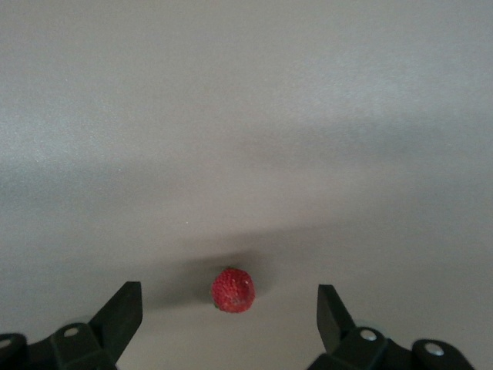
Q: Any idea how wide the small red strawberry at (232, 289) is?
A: 3.0 centimeters
